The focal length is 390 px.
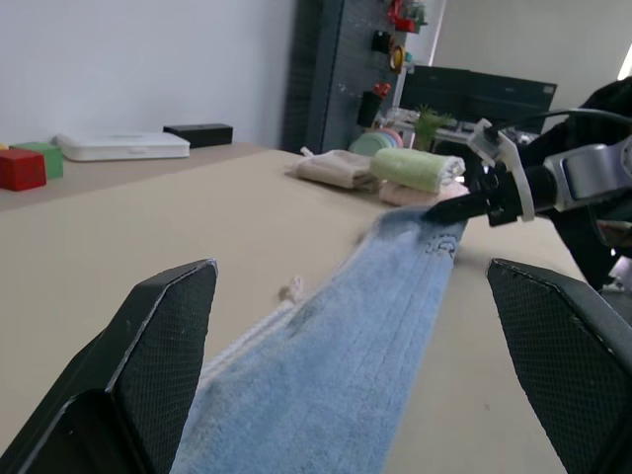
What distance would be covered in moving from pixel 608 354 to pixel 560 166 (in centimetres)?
38.8

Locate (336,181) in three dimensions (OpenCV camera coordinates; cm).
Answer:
(3.4, -10.0, 65.4)

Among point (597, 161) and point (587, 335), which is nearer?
point (587, 335)

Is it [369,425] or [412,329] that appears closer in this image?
[369,425]

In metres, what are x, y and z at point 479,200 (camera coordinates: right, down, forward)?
(0.178, -0.044, 0.424)

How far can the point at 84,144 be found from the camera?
22.92 inches

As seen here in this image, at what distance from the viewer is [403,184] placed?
0.61 metres

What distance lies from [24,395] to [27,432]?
0.589ft

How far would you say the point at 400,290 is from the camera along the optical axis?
332 millimetres

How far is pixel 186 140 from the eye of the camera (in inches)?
30.13

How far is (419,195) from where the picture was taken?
60.9 centimetres

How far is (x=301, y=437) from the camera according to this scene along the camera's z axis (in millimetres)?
182

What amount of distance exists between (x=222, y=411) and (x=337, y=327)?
10.2 cm

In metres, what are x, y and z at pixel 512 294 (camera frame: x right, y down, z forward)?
(0.045, 0.012, 0.090)

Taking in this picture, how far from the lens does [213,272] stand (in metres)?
0.10

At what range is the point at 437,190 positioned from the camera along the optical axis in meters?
0.59

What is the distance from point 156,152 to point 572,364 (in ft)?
2.30

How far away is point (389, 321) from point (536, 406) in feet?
0.70

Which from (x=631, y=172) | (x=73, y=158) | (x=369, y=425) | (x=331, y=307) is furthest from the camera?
(x=73, y=158)

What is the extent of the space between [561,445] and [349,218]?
0.46m

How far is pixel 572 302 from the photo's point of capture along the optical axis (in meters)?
0.07

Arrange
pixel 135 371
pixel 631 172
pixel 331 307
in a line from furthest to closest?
pixel 631 172 > pixel 331 307 > pixel 135 371

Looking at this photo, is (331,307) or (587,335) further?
(331,307)
